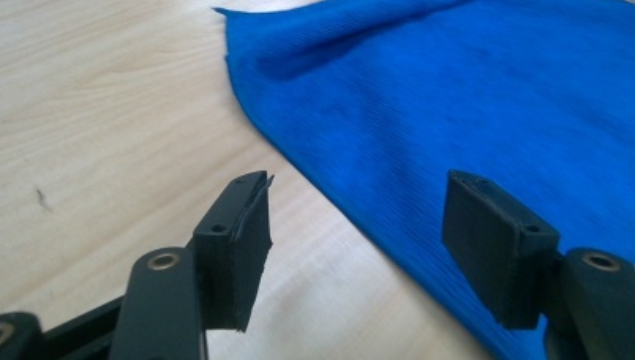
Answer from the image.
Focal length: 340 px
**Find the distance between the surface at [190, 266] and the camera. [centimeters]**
It's roughly 6.6 cm from the lens.

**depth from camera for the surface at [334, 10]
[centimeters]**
It's 23.0 cm away.

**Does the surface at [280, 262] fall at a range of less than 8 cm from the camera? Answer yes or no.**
No

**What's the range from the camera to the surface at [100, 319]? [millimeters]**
Its depth is about 63 mm.

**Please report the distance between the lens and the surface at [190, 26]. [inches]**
The depth is 9.3 in.

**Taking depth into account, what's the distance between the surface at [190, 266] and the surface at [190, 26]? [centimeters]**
Roughly 22.0 cm.

